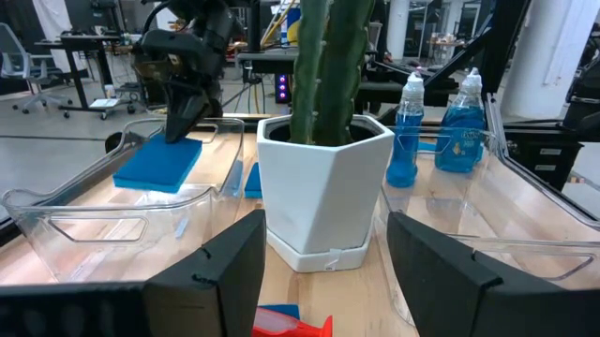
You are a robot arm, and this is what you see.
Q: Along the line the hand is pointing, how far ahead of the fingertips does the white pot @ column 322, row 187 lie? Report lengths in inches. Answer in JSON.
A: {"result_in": 6.2}
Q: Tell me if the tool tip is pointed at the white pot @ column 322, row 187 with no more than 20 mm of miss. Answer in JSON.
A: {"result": false}
